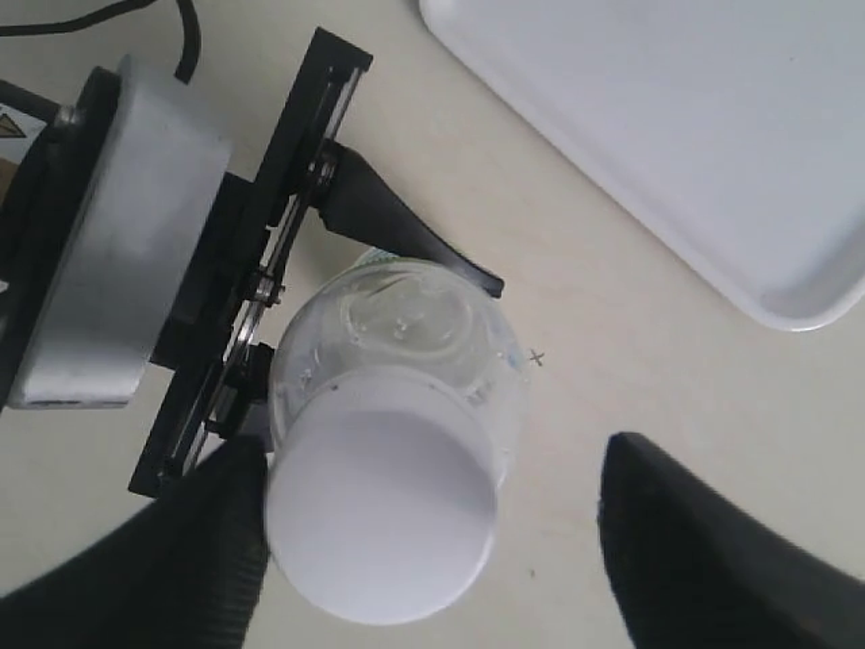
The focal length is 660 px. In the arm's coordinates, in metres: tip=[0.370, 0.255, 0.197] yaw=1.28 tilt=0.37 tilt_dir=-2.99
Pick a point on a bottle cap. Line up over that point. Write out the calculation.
Bottle cap: at (380, 519)
Going straight down, the gripper lands at: (439, 484)
Offset right in the image ≈ -0.008 m
Offset up in the image ≈ -0.004 m
Image right, in the arm's axes = (cos(yaw), sin(yaw)) = (cos(1.28), sin(1.28)) = (0.287, 0.958)
Image up, in the arm's axes = (-sin(yaw), cos(yaw)) = (-0.958, 0.287)
Move = offset right · image right + offset up · image up = -0.008 · (0.287, 0.958) + (-0.004) · (-0.958, 0.287) = (0.002, -0.009) m
New position = tip + move = (0.370, 0.255) + (0.002, -0.009) = (0.372, 0.246) m
Distance to move = √(0.002² + (-0.009)²) = 0.009 m
Lined up to begin with (within 0.02 m)? 0.009 < 0.02, so yes
